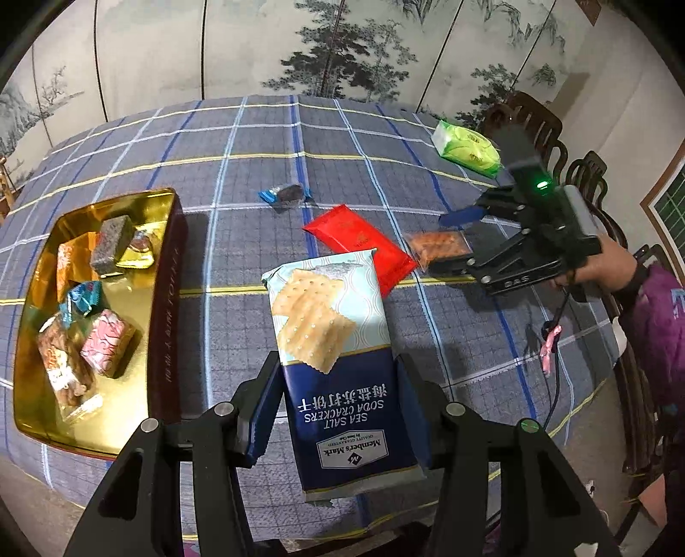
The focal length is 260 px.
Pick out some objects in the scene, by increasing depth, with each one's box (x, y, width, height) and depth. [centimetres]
1. red packet: [303, 204, 114, 93], 26.5 cm
2. green tissue pack: [432, 120, 68, 58], 40.9 cm

